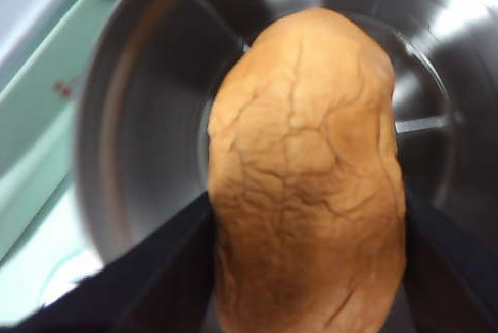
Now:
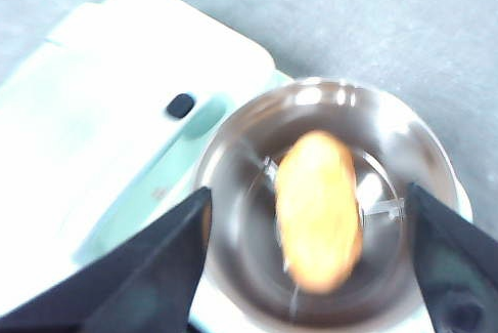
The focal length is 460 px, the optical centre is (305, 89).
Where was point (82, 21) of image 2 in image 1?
out of view
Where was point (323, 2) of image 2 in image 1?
out of view
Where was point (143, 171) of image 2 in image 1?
[13, 59]
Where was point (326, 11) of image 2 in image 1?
out of view
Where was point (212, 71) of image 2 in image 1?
out of view
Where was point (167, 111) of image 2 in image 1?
out of view
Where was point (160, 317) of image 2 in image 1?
on the gripper
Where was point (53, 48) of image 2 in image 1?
out of view
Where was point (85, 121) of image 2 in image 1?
out of view
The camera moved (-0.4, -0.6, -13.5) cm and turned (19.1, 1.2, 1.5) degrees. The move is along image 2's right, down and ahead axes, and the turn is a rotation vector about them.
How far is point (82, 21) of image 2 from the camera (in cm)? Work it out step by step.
In image 1: out of view, so can't triangulate
Estimated depth ≈ 39.5 cm
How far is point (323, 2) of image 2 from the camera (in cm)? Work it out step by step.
In image 1: out of view, so can't triangulate
Estimated depth ≈ 50.8 cm
